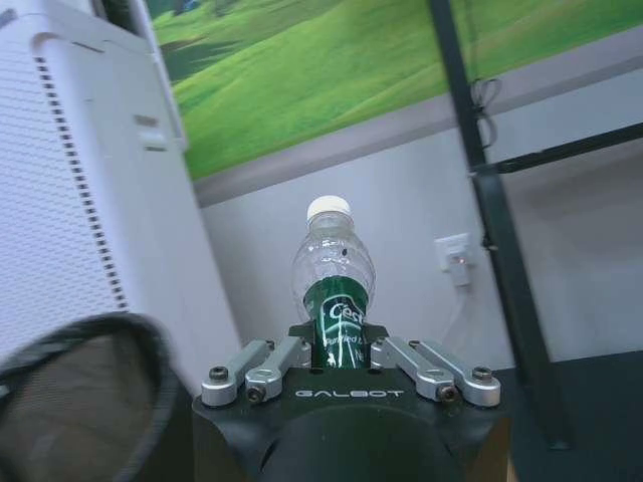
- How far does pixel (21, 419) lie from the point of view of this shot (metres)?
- Looks like 0.426 m.
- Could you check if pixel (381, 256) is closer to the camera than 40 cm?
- no
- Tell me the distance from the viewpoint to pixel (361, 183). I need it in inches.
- That's 40.8 in.
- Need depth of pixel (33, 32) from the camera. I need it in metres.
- Approximately 0.617 m.
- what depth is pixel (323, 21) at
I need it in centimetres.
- The camera is 98.6 cm from pixel (323, 21).
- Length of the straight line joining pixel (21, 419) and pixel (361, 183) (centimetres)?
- Around 83.0 cm, point to point.
